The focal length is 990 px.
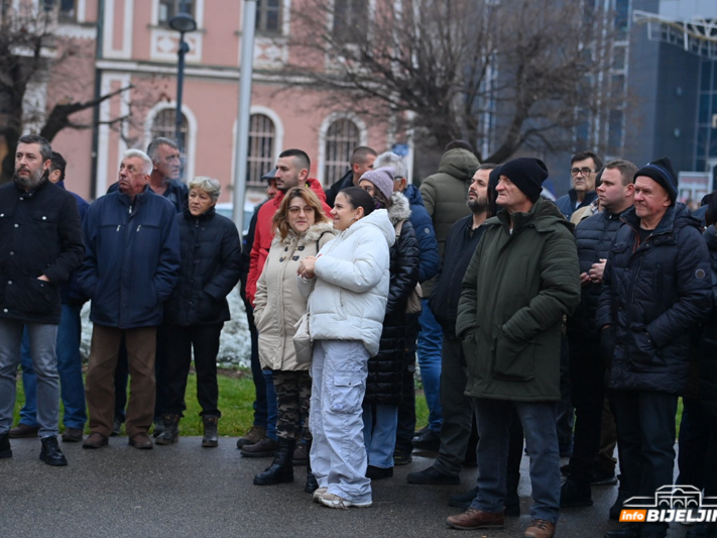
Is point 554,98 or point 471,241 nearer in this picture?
point 471,241

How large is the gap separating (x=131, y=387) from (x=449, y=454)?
262cm

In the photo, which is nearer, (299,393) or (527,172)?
(527,172)

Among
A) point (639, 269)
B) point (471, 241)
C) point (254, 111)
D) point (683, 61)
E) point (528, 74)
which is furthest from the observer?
point (683, 61)

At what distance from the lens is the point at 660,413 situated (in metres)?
5.53

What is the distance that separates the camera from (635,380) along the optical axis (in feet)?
18.1

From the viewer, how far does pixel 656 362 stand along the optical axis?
5.48 meters

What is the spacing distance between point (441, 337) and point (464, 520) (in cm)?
244

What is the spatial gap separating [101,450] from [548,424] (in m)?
3.59

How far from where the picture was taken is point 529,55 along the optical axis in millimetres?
25426

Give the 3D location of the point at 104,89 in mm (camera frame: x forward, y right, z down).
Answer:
(34647, -8867, -6263)

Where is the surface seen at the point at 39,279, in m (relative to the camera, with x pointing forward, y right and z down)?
(7.12, -2.29, 0.07)

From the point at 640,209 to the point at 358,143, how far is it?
28.6 metres

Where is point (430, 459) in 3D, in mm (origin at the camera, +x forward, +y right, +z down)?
(7676, 553, 1473)

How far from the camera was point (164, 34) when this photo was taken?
35.1 m

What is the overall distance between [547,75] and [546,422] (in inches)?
818

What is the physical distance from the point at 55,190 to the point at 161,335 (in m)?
1.53

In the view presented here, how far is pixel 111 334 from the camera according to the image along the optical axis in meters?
7.84

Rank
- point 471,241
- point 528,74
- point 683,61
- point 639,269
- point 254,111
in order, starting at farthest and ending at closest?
point 683,61 > point 254,111 > point 528,74 > point 471,241 > point 639,269

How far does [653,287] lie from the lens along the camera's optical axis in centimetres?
554

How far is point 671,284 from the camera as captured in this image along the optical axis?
552cm

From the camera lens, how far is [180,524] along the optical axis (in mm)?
5784

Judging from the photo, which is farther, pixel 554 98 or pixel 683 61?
pixel 683 61
